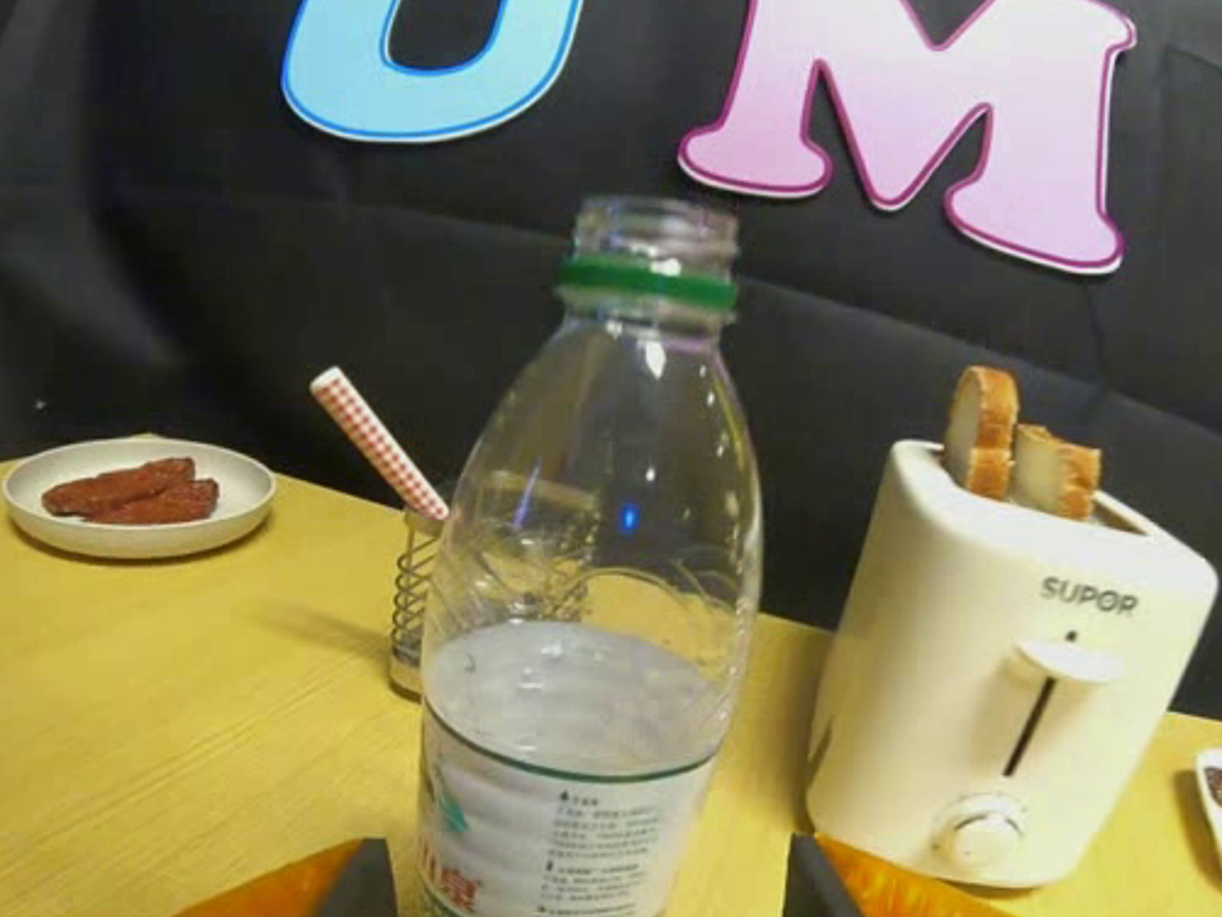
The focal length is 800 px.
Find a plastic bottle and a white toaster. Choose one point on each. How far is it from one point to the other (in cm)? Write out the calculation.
Plastic bottle: at (596, 569), depth ≈ 12.3 cm
White toaster: at (1030, 613), depth ≈ 23.4 cm
Difference in the image plane ≈ 14.2 cm
Depth difference = 23.4 − 12.3 = 11.1 cm
Distance = √(difference in the image plane² + depth difference²) = √(14.2² + 11.1²) = 18.0 cm
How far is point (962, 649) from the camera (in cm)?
24.6
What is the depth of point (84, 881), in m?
0.197
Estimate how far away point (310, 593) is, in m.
0.451
